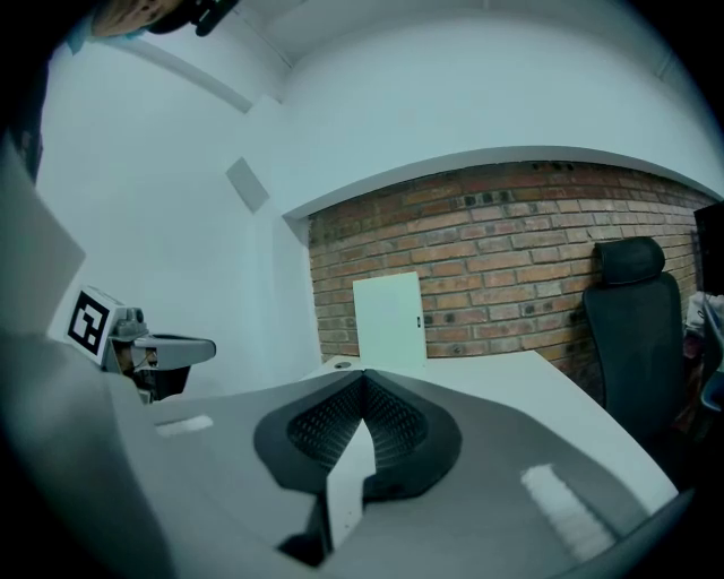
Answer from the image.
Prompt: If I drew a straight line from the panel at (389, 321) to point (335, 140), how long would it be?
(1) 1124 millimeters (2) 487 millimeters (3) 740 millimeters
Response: (3)

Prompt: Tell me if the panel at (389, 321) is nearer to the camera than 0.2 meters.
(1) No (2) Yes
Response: (1)

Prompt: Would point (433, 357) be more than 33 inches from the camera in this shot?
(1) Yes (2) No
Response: (2)

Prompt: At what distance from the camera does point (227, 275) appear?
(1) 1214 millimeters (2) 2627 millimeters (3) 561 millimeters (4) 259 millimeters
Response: (3)

